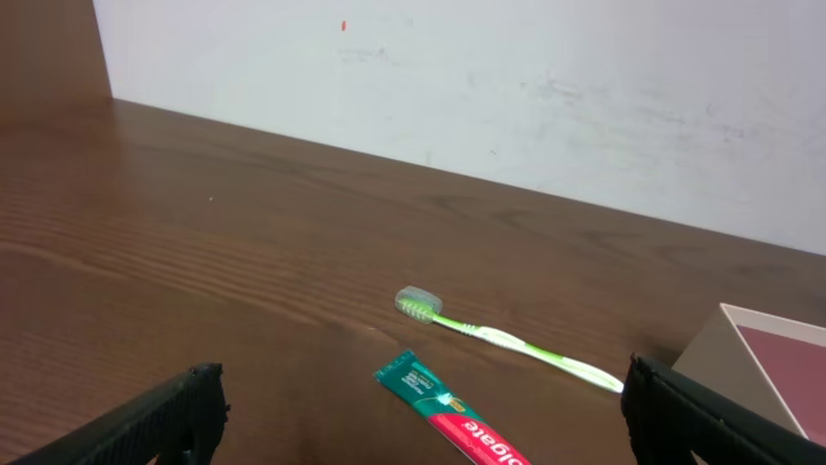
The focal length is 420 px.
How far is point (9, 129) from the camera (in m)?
0.51
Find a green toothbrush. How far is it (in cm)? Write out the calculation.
Position in the image: (417, 302)
Edges: (397, 294), (614, 392)
Span in pixels = sqrt((614 - 397)**2 + (392 - 294)**2) = 238 px
Real span ~ 18.8 cm
Distance = focal length * real span / span in pixels = 420 * 18.8 / 238 = 33.2 cm
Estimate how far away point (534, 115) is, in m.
0.57
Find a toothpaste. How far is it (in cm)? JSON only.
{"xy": [405, 375], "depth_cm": 29.1}
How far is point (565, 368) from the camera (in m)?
0.33
